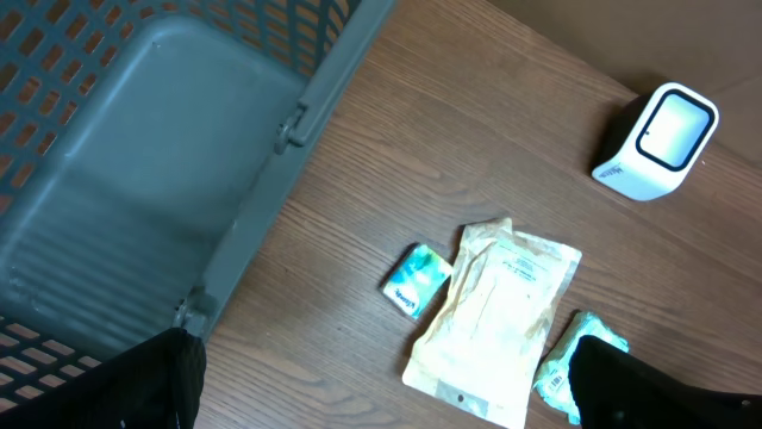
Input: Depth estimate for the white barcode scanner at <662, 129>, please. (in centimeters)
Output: 45.9 cm.
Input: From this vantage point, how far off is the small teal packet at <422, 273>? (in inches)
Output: 17.3 in.
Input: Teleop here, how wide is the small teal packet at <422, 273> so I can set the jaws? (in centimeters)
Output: 5.0 cm.
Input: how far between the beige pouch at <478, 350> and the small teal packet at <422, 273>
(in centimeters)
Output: 10.8 cm.
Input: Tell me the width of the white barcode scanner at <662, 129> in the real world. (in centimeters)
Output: 10.4 cm.
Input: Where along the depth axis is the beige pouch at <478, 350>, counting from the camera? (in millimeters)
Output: 436 mm.
